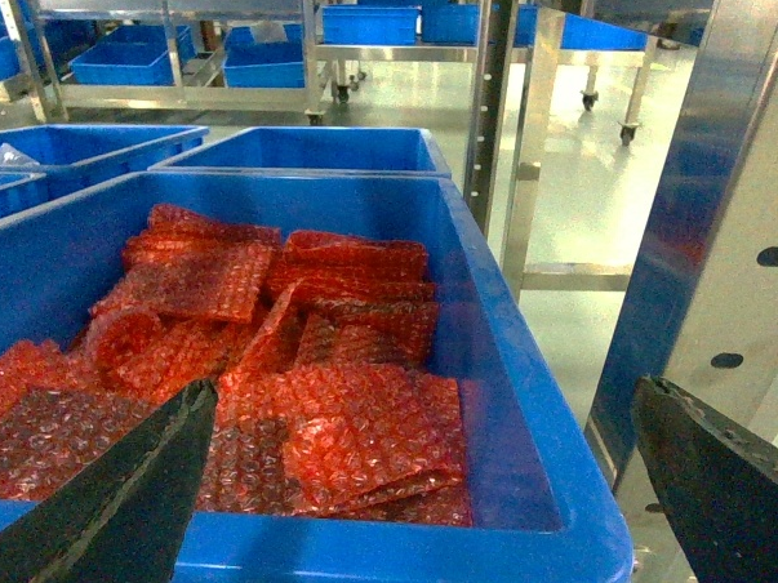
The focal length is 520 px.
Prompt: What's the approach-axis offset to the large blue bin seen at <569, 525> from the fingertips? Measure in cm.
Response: 0.6

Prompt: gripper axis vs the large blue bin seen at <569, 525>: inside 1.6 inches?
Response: nope

